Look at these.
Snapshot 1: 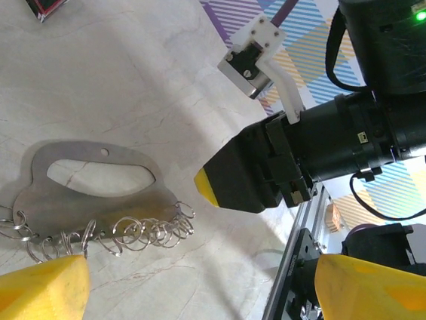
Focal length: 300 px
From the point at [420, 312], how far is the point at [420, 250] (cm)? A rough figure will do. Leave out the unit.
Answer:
33
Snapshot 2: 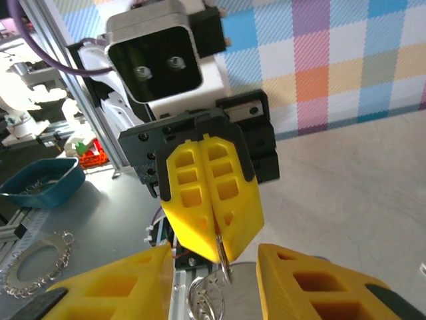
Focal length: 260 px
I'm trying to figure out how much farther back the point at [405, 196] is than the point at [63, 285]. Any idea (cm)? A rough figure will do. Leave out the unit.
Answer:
43
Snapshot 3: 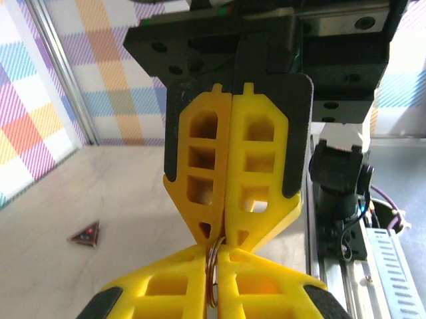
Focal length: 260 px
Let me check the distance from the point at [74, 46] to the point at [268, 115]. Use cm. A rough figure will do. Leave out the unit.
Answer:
90
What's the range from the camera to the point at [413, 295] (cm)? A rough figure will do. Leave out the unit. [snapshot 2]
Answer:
36
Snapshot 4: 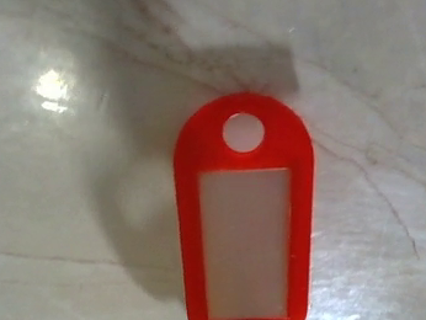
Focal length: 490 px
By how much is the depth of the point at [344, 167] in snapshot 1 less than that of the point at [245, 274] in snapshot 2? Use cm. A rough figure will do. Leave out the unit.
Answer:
24
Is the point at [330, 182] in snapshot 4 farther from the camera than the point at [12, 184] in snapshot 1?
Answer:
no
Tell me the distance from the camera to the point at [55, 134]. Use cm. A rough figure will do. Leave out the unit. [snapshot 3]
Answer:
83
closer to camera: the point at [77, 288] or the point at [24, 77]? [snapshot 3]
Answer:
point at [77, 288]
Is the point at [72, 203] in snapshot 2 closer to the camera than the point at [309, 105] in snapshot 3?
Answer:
no
